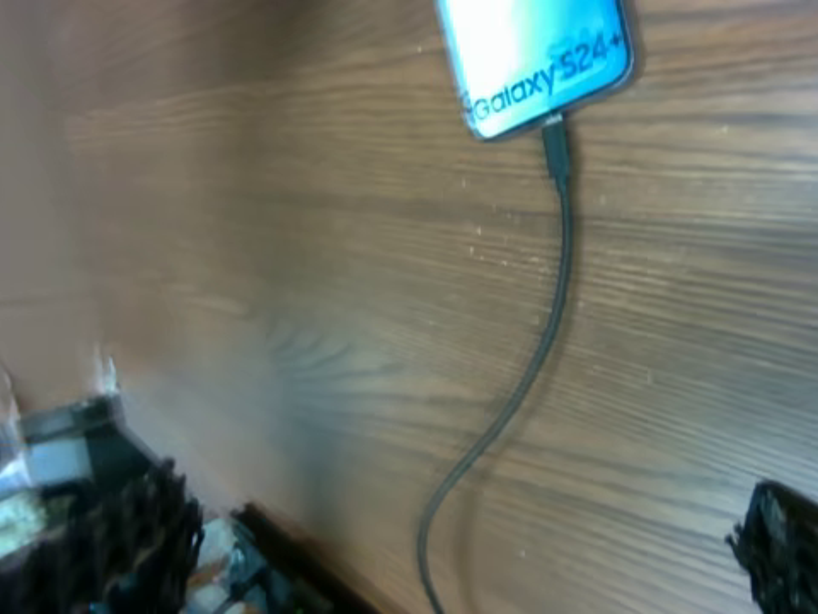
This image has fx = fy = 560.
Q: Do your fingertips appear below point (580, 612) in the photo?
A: No.
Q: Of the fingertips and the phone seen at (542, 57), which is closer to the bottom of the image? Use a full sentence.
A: The fingertips are nearer the bottom of the image than the phone seen at (542, 57).
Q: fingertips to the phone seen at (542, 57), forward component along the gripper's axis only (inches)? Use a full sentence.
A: Along the tool axis, the phone seen at (542, 57) sits beyond the tool tip by 5.8 inches.
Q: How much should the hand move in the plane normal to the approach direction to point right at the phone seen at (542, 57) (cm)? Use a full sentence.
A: The sideways and vertical offset from the gripper's axis to the phone seen at (542, 57) is 2.2 centimeters to the right and 7.0 centimeters up.
